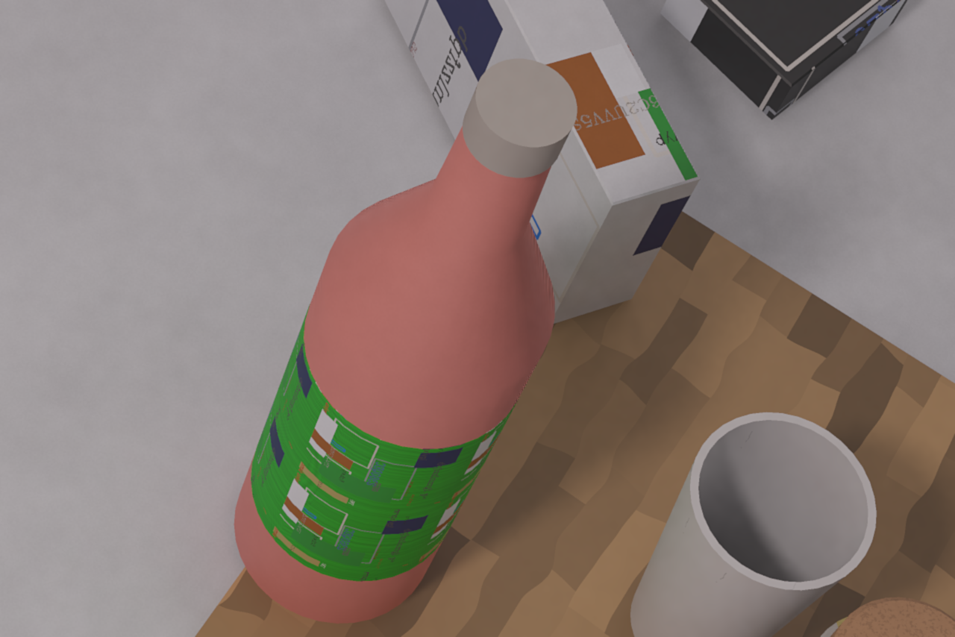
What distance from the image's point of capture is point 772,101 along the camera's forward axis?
121.2cm

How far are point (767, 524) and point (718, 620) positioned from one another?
5.7cm

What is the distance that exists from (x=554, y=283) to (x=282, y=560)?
0.17 metres

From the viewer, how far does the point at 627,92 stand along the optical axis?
1.09 m

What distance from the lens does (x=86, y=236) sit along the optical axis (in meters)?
1.12

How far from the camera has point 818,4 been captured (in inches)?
48.06

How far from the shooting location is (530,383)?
1.13m

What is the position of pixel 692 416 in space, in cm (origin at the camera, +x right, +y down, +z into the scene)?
(8.5, 3.9, 114.0)

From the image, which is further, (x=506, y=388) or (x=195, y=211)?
(x=195, y=211)

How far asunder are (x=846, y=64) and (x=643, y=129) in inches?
7.60

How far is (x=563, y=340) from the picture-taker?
1143mm

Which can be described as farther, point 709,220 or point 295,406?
point 709,220

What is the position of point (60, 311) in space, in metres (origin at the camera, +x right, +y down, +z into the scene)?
(-0.160, -0.003, 1.101)

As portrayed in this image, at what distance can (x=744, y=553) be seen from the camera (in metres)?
1.08

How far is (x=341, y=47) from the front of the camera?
3.898 ft

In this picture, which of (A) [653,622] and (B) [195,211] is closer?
(A) [653,622]

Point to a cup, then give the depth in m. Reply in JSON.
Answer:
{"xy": [763, 521], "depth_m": 1.066}
